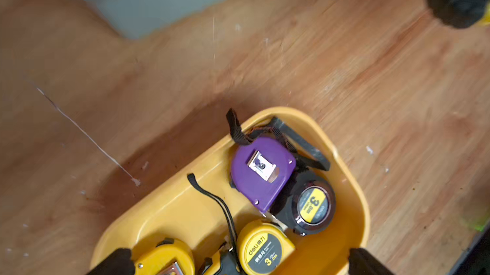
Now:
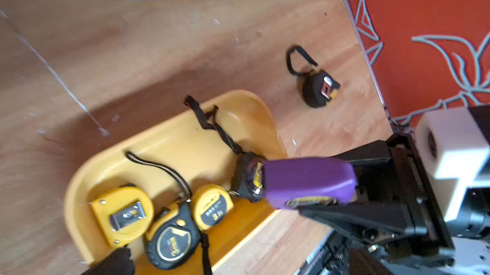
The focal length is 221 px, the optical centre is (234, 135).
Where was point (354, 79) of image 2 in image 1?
[459, 35]
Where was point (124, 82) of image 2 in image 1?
[148, 126]
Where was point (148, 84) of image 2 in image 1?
[172, 121]
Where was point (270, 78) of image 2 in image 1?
[320, 73]
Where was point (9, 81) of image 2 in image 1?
[52, 150]
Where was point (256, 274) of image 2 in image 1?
out of view
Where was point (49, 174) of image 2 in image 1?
[94, 231]
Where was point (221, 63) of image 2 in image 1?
[251, 74]
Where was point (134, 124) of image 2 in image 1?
[165, 167]
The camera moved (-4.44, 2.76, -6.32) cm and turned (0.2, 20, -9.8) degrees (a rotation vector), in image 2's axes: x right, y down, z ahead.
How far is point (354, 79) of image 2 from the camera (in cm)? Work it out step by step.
Same point in image 1: (459, 35)
Lens distortion: small, but non-square pixels can throw off triangulation
Estimated depth: about 52.0 cm
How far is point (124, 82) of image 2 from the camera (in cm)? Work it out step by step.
Same point in image 1: (148, 126)
Lens distortion: small
Corrected for the turn = (148, 126) rotated by (-0.2, -20, 9.8) degrees = (44, 99)
Parallax in x = 44 - 124 = -80 px
Pixels from centre = 44 - 234 = -190 px
Depth = (focal length * move right - pixels from centre * move ahead) / parallax = (221 * (-4.44) - (-190) * (-6.32)) / (-80) = (-981.24 - 1200.8) / (-80) = -2182.04 / (-80) = 27.3 cm
